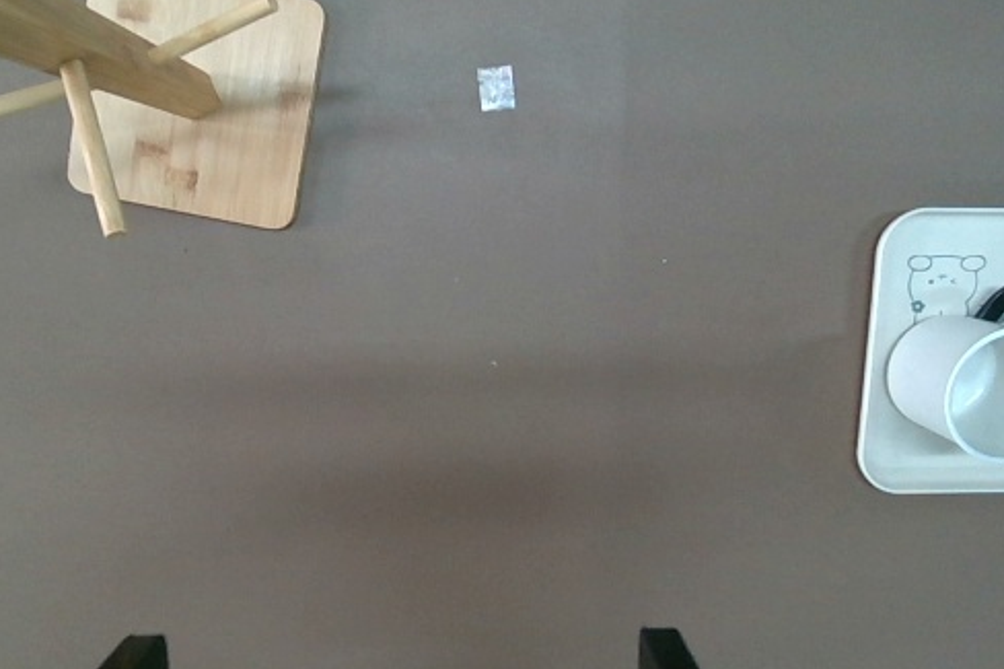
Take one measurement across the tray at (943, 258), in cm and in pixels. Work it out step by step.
Actual size ~ 21.8 cm
Opposite edges: (983, 210), (983, 490)
Size in pixels = 490 - 210 = 280 px
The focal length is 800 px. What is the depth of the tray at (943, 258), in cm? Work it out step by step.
Depth = focal length * actual size / size in pixels = 800 * 21.8 / 280 = 62.3 cm
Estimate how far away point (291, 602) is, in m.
0.626
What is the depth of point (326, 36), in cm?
55.4
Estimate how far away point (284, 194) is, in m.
0.567
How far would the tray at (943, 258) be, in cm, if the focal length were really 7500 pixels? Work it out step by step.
Depth = focal length * actual size / size in pixels = 7500 * 21.8 / 280 = 583.9 cm
